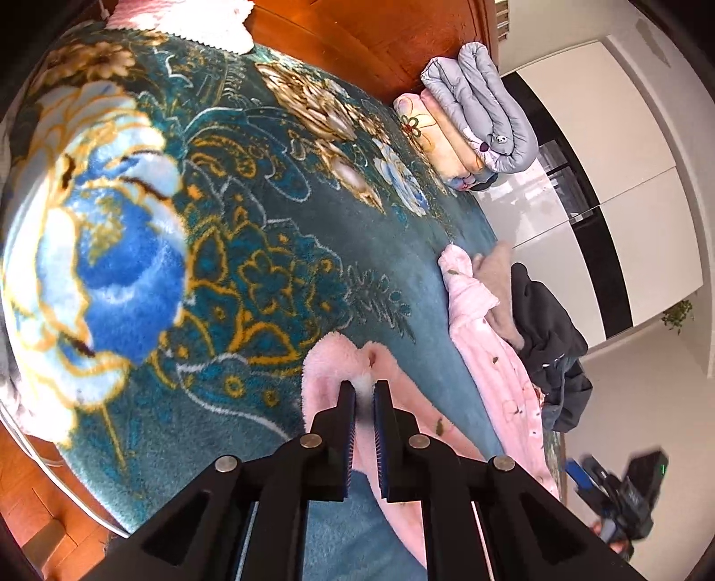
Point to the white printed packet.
not in the image
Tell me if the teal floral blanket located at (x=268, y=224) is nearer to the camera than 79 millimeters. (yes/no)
no
